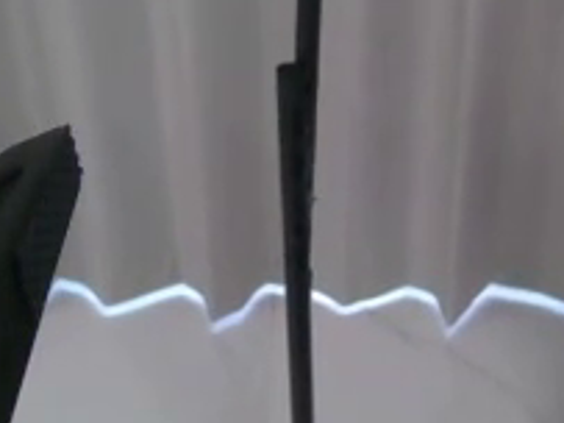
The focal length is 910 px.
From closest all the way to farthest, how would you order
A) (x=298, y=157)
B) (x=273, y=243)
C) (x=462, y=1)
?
(x=298, y=157) → (x=462, y=1) → (x=273, y=243)

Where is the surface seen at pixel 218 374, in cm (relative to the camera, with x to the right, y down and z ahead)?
(-10.2, 27.6, 155.7)

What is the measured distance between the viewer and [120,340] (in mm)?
1628

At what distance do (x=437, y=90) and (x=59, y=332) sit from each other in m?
0.789

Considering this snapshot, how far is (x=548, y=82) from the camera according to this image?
1.438m

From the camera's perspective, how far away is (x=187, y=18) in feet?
4.562

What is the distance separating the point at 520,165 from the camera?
153.2 centimetres

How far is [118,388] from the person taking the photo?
153.4 centimetres

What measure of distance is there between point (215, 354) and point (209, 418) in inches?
5.77

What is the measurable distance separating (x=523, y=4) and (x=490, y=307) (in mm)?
587

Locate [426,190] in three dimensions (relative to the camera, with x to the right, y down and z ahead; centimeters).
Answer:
(25.8, -3.6, 156.5)

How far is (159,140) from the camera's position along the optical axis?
5.025ft

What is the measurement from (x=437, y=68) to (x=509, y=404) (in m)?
0.564

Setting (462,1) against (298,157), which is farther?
(462,1)

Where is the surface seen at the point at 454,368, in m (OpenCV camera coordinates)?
(0.303, 0.271, 1.547)

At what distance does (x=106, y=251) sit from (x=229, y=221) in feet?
0.758

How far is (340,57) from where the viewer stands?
141.6cm

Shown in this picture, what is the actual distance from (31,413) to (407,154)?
0.743 m

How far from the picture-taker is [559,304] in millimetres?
1669

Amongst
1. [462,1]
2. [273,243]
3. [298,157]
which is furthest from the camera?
[273,243]

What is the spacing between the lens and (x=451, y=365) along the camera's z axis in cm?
155.4

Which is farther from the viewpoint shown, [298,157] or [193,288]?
[193,288]

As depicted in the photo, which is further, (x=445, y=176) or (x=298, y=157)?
(x=445, y=176)
